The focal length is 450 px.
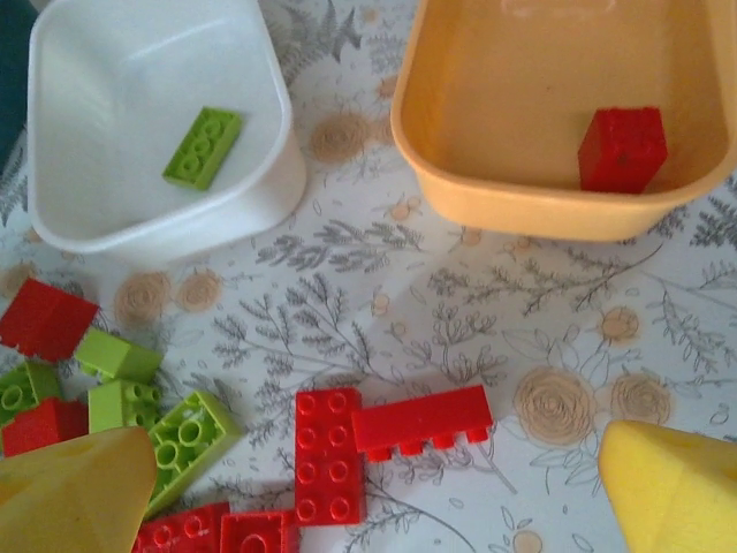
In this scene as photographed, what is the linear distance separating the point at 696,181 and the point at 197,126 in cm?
30.8

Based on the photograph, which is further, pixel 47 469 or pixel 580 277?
pixel 580 277

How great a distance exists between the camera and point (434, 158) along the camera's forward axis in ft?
0.95

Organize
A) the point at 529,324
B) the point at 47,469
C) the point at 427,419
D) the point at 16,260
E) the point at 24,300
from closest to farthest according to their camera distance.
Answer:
the point at 47,469 < the point at 427,419 < the point at 529,324 < the point at 24,300 < the point at 16,260

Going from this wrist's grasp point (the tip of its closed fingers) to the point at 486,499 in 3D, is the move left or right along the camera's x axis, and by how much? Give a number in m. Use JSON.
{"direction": "right", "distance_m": 0.055}

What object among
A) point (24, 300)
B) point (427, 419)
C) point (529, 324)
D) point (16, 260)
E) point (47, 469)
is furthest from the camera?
point (16, 260)

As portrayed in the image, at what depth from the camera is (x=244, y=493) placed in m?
0.24

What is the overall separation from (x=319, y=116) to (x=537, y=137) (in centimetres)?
15.3

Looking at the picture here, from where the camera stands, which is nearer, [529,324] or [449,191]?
[449,191]

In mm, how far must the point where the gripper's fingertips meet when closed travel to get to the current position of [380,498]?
153

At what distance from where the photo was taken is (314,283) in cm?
27.8

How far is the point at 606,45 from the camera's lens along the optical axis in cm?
30.2

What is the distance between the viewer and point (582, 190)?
264 mm

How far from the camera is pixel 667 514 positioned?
74mm

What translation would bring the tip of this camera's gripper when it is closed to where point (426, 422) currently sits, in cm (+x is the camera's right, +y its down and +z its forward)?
(2.4, 3.1, 11.2)

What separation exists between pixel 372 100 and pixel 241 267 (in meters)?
0.15

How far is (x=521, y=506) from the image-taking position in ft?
0.70

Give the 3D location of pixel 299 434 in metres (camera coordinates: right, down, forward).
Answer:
(-0.036, 0.078, 0.222)

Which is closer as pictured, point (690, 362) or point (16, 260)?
point (690, 362)

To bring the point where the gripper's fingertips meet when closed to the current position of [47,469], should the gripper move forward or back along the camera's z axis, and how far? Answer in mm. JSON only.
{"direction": "back", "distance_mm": 21}

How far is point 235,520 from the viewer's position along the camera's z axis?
21.4cm

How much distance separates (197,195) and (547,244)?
23.6cm

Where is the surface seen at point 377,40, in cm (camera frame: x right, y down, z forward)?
(0.4, -18.3, 34.8)

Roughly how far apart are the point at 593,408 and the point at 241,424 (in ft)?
0.62

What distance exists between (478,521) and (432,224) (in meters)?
0.16

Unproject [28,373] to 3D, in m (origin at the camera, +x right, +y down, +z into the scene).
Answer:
(-0.204, 0.058, 0.264)

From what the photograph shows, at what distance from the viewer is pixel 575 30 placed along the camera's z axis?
311 mm
